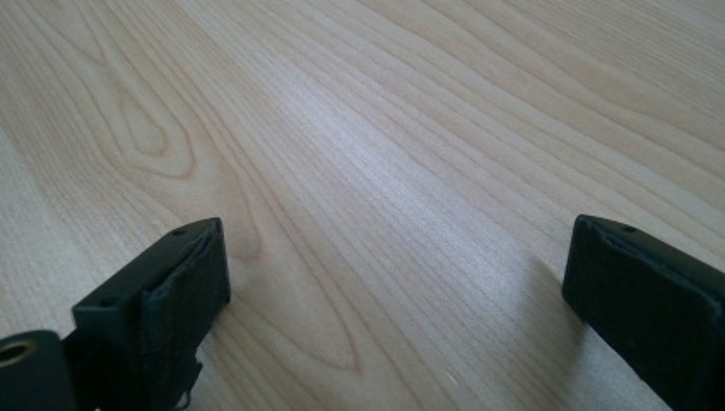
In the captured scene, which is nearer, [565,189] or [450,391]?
[450,391]

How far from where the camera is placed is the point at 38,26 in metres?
0.147

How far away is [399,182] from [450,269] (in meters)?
0.030

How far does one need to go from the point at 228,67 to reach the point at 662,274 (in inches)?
5.49

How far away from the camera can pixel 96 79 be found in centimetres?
13.4

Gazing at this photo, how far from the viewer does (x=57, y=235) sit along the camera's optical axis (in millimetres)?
105

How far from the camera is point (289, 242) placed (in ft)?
0.342

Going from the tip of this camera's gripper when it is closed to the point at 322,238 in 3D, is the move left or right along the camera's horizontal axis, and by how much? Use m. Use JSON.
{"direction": "left", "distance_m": 0.020}

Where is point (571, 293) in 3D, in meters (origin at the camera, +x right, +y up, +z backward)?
(0.051, -0.022, -0.091)

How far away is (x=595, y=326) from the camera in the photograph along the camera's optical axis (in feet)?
0.252

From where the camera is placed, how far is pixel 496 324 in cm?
9.4

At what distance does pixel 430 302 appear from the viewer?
0.097 meters

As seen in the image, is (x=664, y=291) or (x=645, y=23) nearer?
(x=664, y=291)

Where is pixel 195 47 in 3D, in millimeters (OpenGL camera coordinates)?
(-64, 61, -142)

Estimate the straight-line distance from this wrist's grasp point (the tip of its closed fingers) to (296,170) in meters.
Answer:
0.034

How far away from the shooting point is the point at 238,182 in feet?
0.372

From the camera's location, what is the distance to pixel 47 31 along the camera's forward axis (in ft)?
0.479

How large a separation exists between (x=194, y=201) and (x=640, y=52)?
0.169 m

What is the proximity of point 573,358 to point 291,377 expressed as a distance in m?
0.069

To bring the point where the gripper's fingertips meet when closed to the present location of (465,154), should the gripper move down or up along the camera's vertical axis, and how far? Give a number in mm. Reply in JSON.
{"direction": "up", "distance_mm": 23}

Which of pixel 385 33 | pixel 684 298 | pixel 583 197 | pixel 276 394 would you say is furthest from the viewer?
pixel 385 33

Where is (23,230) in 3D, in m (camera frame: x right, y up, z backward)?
(-0.097, -0.007, -0.106)

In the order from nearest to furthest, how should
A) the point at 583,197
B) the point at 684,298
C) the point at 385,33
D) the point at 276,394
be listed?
the point at 684,298 < the point at 276,394 < the point at 583,197 < the point at 385,33

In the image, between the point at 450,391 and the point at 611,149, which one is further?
the point at 611,149

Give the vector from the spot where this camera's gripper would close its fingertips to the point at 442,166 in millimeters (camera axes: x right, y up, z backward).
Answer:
(16, 18, -4)

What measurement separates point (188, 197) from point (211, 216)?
10mm

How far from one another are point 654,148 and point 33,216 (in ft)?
0.633
